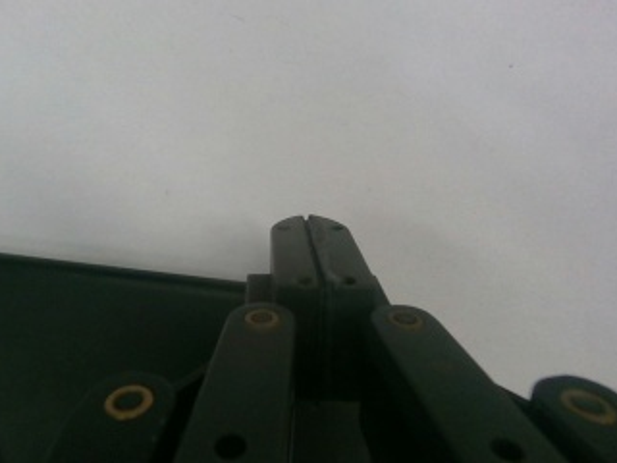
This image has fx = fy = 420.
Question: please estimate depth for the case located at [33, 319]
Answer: Maybe 0.111 m.

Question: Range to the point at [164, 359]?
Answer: The point at [164, 359] sits about 0.094 m away.

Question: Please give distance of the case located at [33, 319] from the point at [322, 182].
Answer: About 0.095 m, straight-line.

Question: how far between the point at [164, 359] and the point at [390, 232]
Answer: That's roughly 0.078 m.

